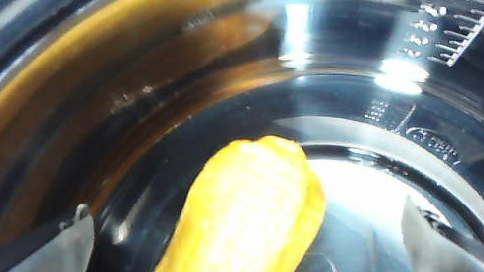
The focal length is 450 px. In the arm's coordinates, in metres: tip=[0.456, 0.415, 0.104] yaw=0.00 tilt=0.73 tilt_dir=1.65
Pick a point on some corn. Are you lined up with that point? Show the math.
Corn: at (229, 262)
Spot straight below the gripper: (250, 218)
Error right in the image: about -0.005 m
Error up in the image: about -0.013 m
Image right, in the arm's axes = (cos(yaw), sin(yaw)) = (cos(0.00), sin(0.00)) = (1.000, 0.000)
Image up, in the arm's axes = (-sin(yaw), cos(yaw)) = (0.000, 1.000)
Move = error right * image right + error up * image up = -0.005 * (1.000, 0.000) + (-0.013) * (0.000, 1.000) = (-0.005, -0.013) m
New position = tip + move = (0.456, 0.415) + (-0.005, -0.013) = (0.451, 0.402) m
Distance to move = sqrt((-0.005)^2 + (-0.013)^2) = 0.014 m
Lined up (within 0.02 m)? 0.014 < 0.02, so yes
